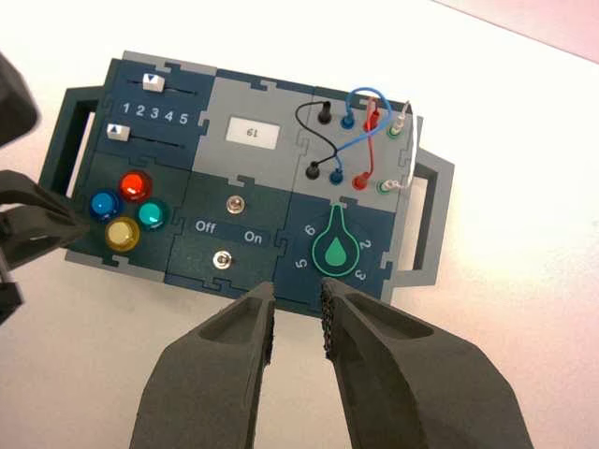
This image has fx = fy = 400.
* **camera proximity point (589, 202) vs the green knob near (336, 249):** the green knob near (336, 249)
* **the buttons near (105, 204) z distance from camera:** 36 centimeters
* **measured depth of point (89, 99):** 38 centimeters
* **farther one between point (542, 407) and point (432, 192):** point (542, 407)
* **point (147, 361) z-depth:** 43 centimeters
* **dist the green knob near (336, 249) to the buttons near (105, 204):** 22 centimeters
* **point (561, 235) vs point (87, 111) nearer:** point (87, 111)
